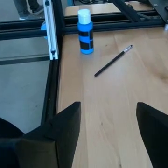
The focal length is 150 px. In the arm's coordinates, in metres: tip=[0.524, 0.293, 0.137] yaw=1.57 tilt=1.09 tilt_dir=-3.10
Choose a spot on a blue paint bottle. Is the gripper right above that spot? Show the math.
Blue paint bottle: pixel (85, 31)
Where the gripper would land: (110, 162)
Error right in the picture ≈ -0.039 m
Error up in the picture ≈ 0.243 m
Picture right, in the arm's axes = (cos(yaw), sin(yaw)) = (cos(1.57), sin(1.57)) = (0.001, 1.000)
Picture up, in the arm's axes = (-sin(yaw), cos(yaw)) = (-1.000, 0.001)
Move = error right × picture right + error up × picture up = -0.039 × (0.001, 1.000) + 0.243 × (-1.000, 0.001) = (-0.243, -0.039) m
New position = tip + move = (0.524, 0.293) + (-0.243, -0.039) = (0.281, 0.254) m
Length of the move = √((-0.243)² + (-0.039)²) = 0.246 m
Lined up (within 0.02 m)? 0.246 ≥ 0.02, so no
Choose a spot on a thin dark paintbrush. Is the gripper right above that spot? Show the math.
Thin dark paintbrush: pixel (114, 60)
Where the gripper would land: (110, 162)
Error right in the picture ≈ 0.021 m
Error up in the picture ≈ 0.215 m
Picture right, in the arm's axes = (cos(yaw), sin(yaw)) = (cos(1.57), sin(1.57)) = (0.001, 1.000)
Picture up, in the arm's axes = (-sin(yaw), cos(yaw)) = (-1.000, 0.001)
Move = error right × picture right + error up × picture up = 0.021 × (0.001, 1.000) + 0.215 × (-1.000, 0.001) = (-0.215, 0.021) m
New position = tip + move = (0.524, 0.293) + (-0.215, 0.021) = (0.309, 0.314) m
Length of the move = √((-0.215)² + 0.021²) = 0.216 m
Lined up (within 0.02 m)? 0.216 ≥ 0.02, so no
